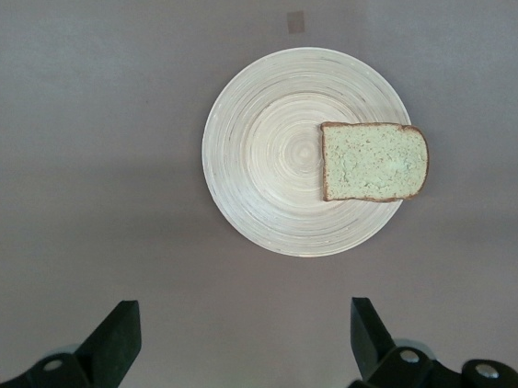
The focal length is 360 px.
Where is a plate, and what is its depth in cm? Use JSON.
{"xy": [261, 151], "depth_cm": 54.2}
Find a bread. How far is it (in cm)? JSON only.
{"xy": [375, 162], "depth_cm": 49.7}
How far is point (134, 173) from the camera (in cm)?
56.8
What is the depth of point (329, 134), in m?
0.510
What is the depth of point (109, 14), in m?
0.522
